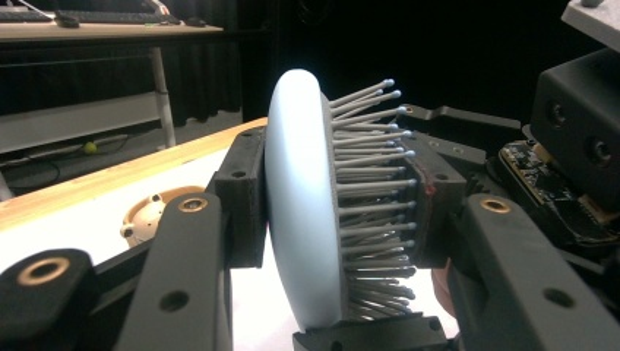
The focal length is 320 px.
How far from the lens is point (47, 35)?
0.899 m

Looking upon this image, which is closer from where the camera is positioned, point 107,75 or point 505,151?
point 505,151

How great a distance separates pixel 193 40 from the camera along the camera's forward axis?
46.66 inches

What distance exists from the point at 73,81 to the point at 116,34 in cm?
63.1

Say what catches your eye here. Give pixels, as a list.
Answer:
- cup (151, 215)

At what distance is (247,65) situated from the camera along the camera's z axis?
4.826 feet

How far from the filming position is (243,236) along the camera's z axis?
85 mm

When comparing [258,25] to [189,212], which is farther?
[258,25]

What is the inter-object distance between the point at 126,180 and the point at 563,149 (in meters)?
0.473

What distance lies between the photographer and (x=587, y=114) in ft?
0.352

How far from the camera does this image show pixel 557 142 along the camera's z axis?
4.83 inches

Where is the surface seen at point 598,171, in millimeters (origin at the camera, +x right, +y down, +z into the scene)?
(98, -2, 108)

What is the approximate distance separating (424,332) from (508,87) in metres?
1.134

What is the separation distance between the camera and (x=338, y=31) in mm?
1367

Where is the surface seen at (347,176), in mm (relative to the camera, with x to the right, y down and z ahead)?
(12, 0, 102)

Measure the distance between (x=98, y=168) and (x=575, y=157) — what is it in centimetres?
201.5

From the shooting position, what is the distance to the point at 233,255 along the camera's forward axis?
0.086 metres

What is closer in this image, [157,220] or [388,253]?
[388,253]
